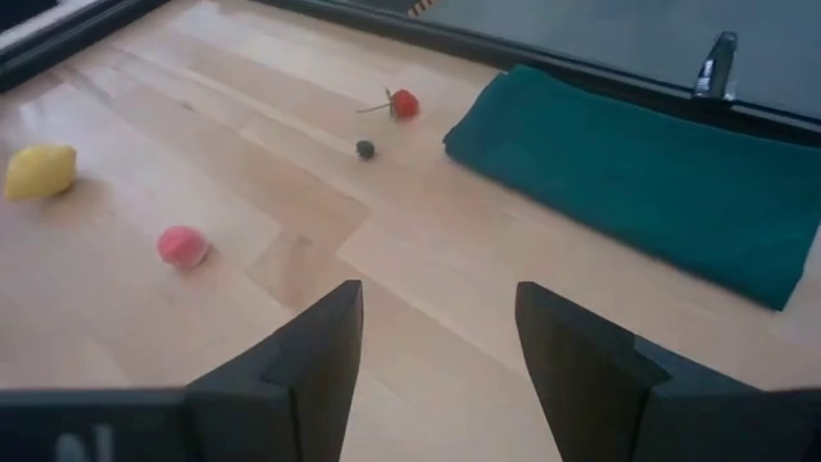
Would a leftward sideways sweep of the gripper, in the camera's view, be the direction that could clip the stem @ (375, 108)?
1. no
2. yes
2
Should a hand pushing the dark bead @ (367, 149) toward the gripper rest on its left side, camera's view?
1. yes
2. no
1
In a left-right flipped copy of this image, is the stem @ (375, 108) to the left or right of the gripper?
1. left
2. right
2
